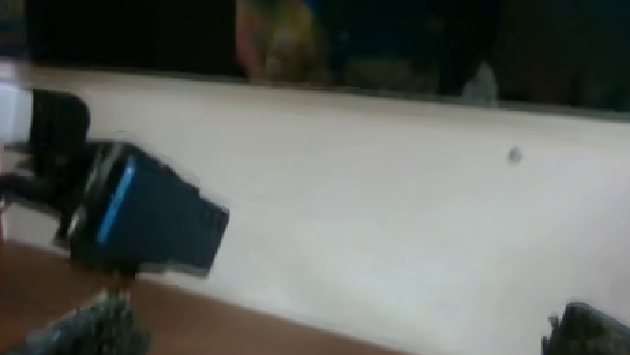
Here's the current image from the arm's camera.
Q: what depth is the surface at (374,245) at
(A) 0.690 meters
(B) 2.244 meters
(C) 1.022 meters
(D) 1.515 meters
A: (A)
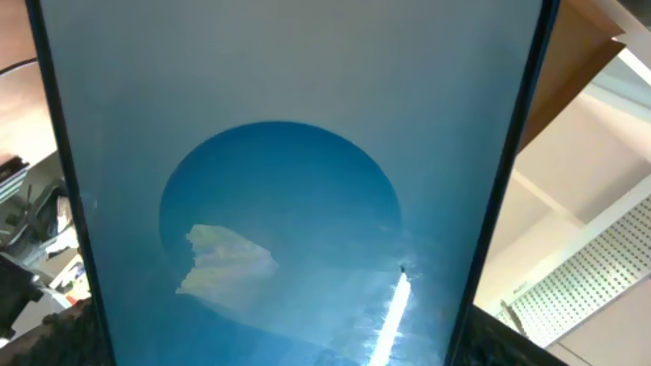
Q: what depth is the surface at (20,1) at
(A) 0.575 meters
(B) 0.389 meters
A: (B)
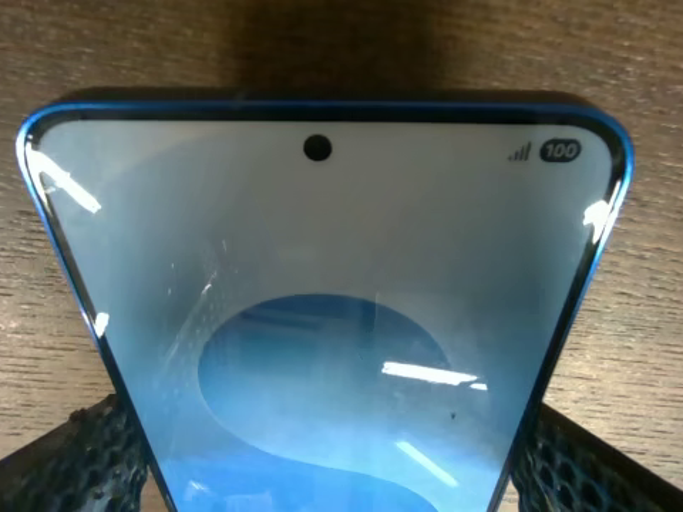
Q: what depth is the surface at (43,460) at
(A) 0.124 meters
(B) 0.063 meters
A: (B)
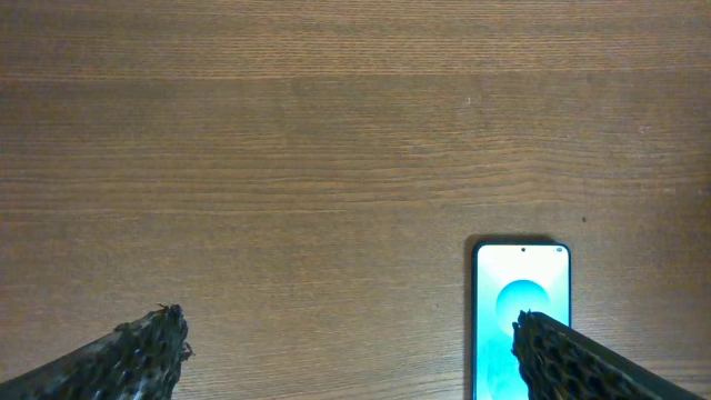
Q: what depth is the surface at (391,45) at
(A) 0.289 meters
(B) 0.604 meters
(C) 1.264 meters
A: (A)
